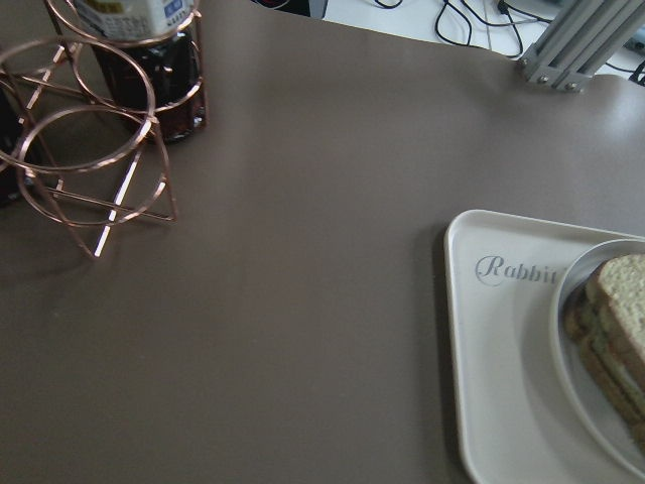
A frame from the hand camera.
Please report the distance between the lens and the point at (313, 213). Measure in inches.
14.1 in
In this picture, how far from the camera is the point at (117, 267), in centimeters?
29.9 cm
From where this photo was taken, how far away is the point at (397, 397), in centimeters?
32.3 cm
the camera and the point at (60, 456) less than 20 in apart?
yes
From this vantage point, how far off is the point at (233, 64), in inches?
15.4 in
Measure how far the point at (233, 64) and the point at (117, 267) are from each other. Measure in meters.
0.198 m
